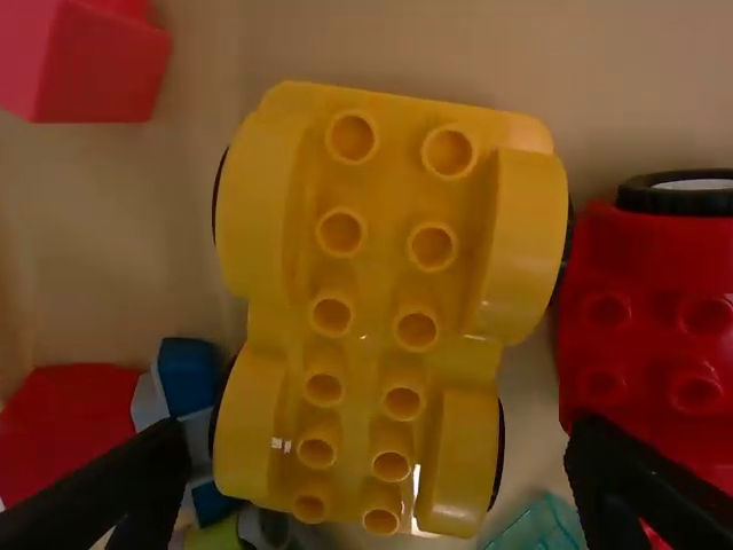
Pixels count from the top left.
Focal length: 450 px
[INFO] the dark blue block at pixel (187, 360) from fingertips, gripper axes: 4.6 centimetres to the left, 0.8 centimetres up and 1.8 centimetres forward.
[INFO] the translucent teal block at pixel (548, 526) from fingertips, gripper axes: 4.6 centimetres to the right, 4.0 centimetres down and 0.8 centimetres forward.
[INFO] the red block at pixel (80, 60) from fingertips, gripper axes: 4.9 centimetres to the left, 7.3 centimetres up and 1.1 centimetres forward.
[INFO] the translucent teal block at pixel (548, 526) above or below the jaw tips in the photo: Below.
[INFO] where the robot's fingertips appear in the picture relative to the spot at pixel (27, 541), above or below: Above.
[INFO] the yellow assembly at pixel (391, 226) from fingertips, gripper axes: 0.2 centimetres to the right, 4.6 centimetres up and 0.6 centimetres forward.
